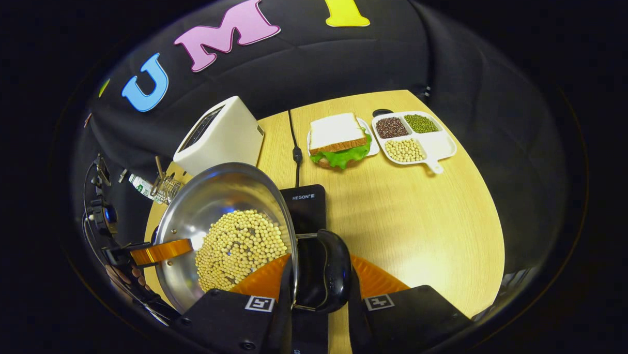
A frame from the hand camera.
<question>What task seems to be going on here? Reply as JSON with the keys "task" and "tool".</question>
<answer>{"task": "handling a metal pan of pale beans", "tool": "two-fingered gripper"}</answer>
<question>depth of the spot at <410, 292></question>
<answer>5.4 centimeters</answer>
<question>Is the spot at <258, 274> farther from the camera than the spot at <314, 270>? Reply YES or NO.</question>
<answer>NO</answer>
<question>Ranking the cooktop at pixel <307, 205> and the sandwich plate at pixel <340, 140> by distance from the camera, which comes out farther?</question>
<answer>the sandwich plate</answer>
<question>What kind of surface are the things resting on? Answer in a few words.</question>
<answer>A light wooden tabletop</answer>
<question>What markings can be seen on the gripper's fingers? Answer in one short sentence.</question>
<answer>Each finger has a square black-and-white marker on it.</answer>
